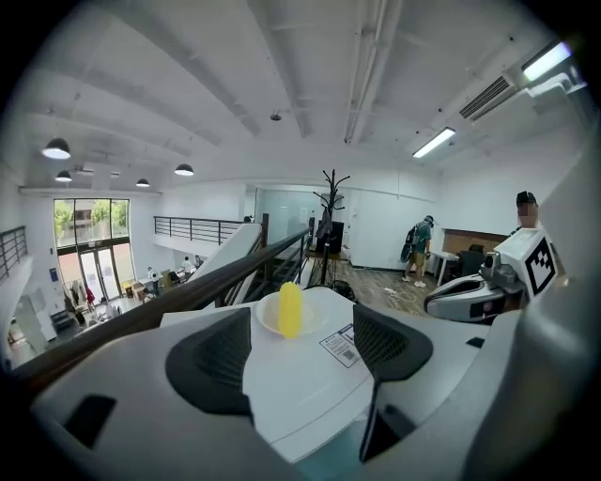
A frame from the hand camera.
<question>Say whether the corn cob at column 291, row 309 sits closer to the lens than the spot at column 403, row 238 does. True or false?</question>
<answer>true</answer>
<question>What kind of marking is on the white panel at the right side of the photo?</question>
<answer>A black and white square marker pattern</answer>
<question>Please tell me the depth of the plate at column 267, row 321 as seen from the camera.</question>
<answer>0.25 meters</answer>
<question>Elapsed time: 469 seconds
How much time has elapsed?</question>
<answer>469 seconds</answer>
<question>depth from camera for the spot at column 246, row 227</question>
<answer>3.15 meters</answer>
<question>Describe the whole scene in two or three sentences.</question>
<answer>A gripper with two dark jaws is held over a white table in a bright, white-walled room on an upper level. Between the jaws are a yellow object and a pale plate, with a printed sheet nearby. Beyond a dark railing is a lower floor with tall windows, and people can be seen in the background.</answer>
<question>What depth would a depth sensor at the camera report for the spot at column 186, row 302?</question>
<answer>0.26 meters</answer>
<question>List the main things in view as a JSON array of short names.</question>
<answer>["gripper jaws", "yellow object", "plate", "printed sheet", "white table", "railing", "coat rack", "people", "ceiling lights", "windows"]</answer>
